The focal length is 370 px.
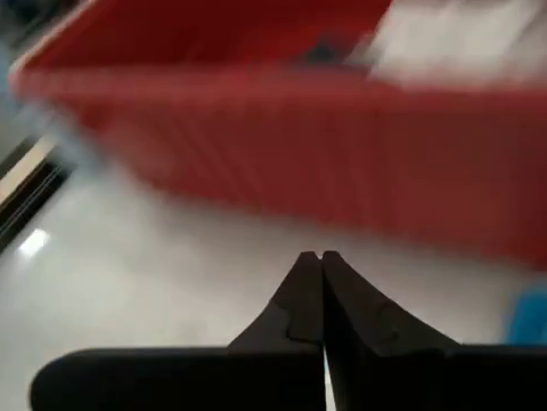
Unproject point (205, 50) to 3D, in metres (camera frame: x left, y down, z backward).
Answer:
(0.114, -0.259, -0.622)

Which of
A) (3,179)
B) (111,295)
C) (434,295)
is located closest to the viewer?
(434,295)

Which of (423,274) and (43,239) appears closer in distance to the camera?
(423,274)

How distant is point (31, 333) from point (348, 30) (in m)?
0.593

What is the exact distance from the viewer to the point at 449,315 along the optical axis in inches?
12.47

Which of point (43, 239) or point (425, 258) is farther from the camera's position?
point (43, 239)

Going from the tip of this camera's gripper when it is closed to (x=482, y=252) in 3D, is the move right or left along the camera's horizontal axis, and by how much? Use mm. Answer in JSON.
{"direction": "right", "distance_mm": 176}

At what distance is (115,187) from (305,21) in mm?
399

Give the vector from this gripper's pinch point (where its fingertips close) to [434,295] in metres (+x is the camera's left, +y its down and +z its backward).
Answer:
(-0.134, 0.063, -0.223)

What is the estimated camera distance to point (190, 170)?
0.411 meters

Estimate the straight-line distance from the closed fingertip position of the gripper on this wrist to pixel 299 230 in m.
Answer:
0.315

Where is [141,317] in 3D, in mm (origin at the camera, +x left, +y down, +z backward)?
(153, 131, -431)

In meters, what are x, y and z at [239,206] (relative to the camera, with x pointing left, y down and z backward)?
(0.041, 0.001, -0.457)

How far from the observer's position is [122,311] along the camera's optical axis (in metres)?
0.446

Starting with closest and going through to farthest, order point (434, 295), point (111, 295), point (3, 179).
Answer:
point (434, 295), point (111, 295), point (3, 179)

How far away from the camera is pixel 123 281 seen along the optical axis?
47.1cm

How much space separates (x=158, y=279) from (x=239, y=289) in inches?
4.46

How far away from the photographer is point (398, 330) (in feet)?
0.203

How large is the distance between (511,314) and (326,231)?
18.7 centimetres

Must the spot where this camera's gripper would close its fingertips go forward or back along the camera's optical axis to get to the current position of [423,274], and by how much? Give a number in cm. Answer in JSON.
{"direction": "forward", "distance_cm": 23.7}

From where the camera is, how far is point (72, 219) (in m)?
0.580

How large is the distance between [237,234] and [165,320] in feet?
0.417

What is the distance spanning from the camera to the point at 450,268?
341mm

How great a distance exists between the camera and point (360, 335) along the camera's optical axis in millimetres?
61

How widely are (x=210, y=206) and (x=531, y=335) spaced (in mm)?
370

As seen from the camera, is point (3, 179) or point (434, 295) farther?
point (3, 179)

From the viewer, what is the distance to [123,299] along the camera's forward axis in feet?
1.494
